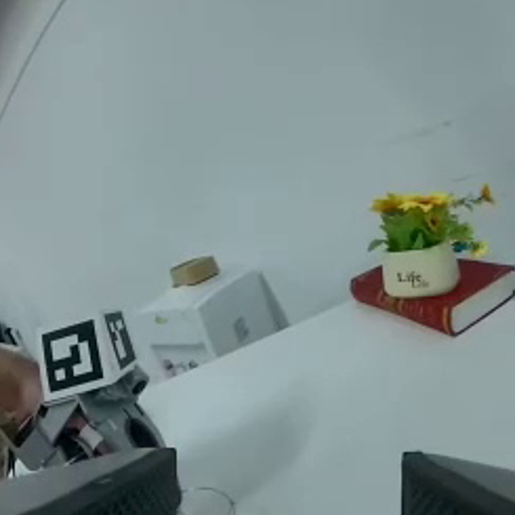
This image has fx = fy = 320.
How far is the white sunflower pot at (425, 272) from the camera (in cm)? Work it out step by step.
True size ≈ 12.5 cm
Edges: (382, 278), (459, 266)
Size in pixels = √((459 − 382)² + (278 − 266)²) = 78 px
Depth = focal length × true size ÷ size in pixels = 320 × 12.5 ÷ 78 = 51.3 cm
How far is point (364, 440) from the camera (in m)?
0.32
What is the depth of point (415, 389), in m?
0.37
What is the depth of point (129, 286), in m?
1.43
